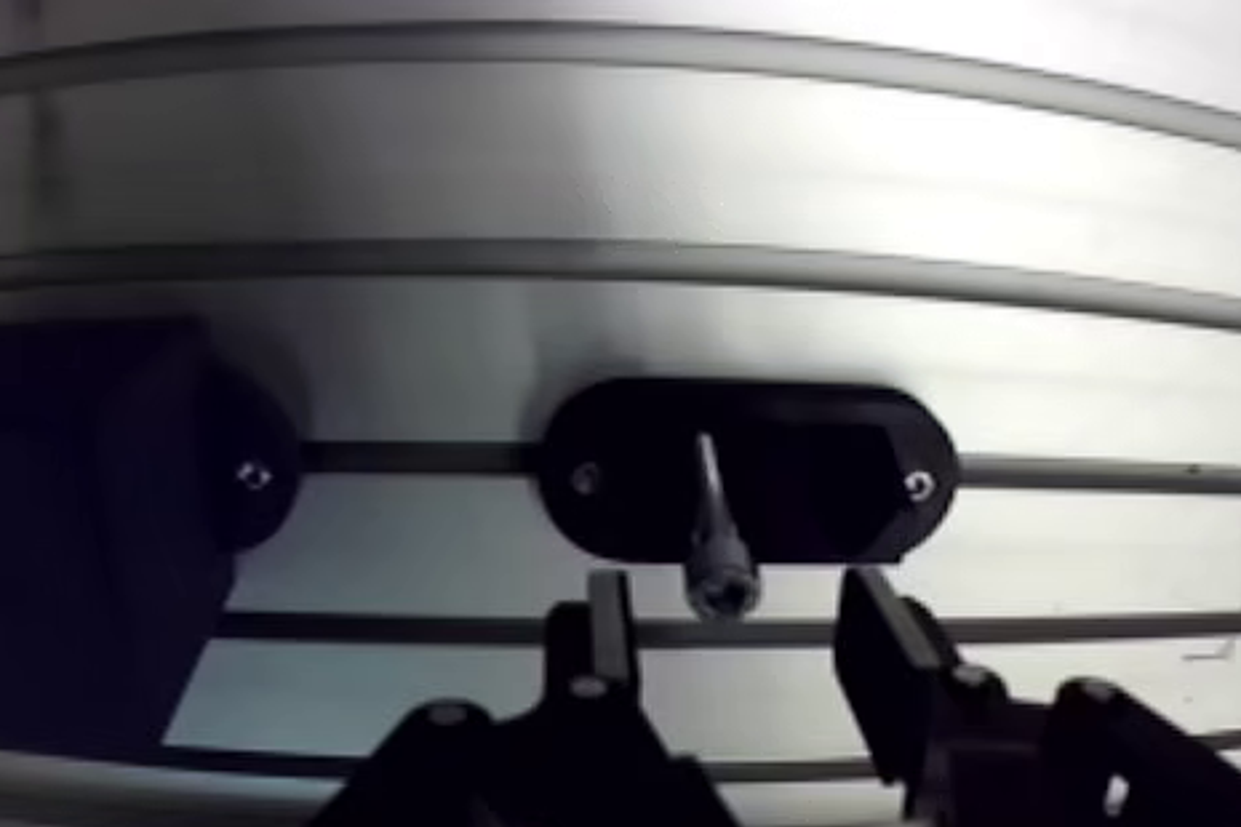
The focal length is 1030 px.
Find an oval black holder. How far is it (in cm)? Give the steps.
Position in the image: (834, 454)
Opposite edges: (537, 470), (959, 470)
Apparent span = 959 − 537 = 422 px
True span ≈ 10.4 cm
Distance = focal length × true span ÷ apparent span = 1030 × 10.4 ÷ 422 = 25.4 cm
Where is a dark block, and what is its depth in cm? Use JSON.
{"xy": [6, 465], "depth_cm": 17.5}
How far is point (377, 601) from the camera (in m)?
0.268
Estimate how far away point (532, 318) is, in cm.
23.5
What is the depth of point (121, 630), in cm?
19.1
